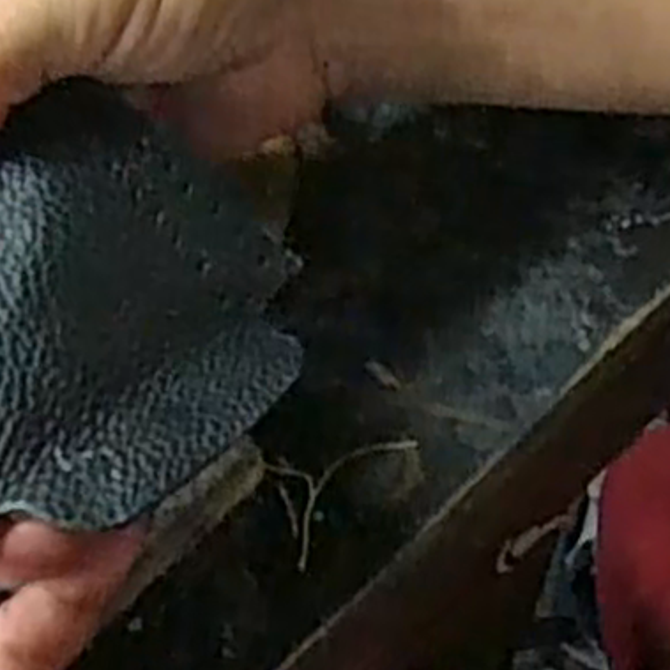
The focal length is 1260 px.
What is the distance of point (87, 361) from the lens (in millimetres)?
235

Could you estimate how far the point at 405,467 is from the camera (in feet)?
0.932

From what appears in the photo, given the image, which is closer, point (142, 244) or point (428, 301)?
point (142, 244)

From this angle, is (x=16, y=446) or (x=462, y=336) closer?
(x=16, y=446)

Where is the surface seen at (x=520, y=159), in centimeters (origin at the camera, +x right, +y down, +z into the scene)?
(4.9, -4.6, 33.2)

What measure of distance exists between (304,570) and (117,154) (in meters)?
0.096

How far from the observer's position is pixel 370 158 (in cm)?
33.4

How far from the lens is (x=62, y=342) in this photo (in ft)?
0.769

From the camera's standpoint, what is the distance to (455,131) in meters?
0.337

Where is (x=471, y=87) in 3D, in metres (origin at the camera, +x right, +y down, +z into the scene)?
(0.032, -0.059, 0.300)

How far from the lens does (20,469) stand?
0.222 metres

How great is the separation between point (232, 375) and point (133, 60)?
65mm

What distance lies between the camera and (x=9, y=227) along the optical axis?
0.241m

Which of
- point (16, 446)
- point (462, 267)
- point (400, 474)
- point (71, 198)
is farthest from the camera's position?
point (462, 267)

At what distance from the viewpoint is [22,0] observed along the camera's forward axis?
9.34 inches

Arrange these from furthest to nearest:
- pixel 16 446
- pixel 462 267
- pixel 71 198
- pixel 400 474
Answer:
pixel 462 267, pixel 400 474, pixel 71 198, pixel 16 446

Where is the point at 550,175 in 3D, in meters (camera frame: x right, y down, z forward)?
(0.056, -0.041, 0.327)

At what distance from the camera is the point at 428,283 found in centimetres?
31.1

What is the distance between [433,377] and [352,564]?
0.164 feet

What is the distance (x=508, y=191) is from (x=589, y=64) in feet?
0.139

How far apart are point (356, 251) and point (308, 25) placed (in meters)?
0.066

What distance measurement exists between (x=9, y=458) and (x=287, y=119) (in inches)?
4.21

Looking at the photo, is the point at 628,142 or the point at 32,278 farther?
the point at 628,142
